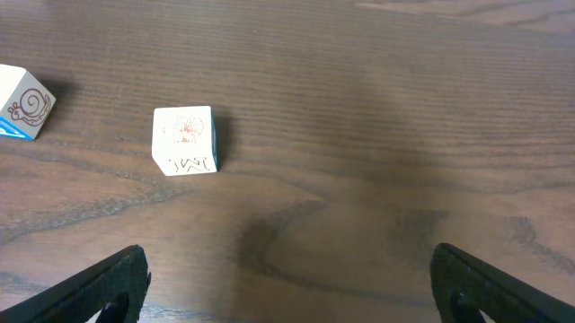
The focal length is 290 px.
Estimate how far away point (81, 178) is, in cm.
16.5
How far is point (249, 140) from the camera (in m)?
0.187
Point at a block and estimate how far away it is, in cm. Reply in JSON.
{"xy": [27, 100], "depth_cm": 16.0}
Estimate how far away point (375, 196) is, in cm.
18.1
